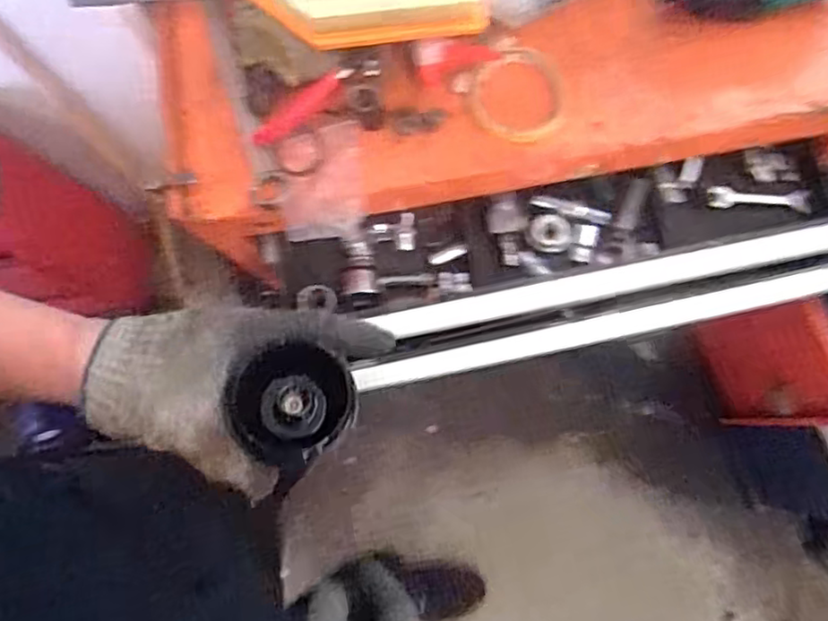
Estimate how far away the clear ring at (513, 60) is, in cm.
59.3
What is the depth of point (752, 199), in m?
0.700
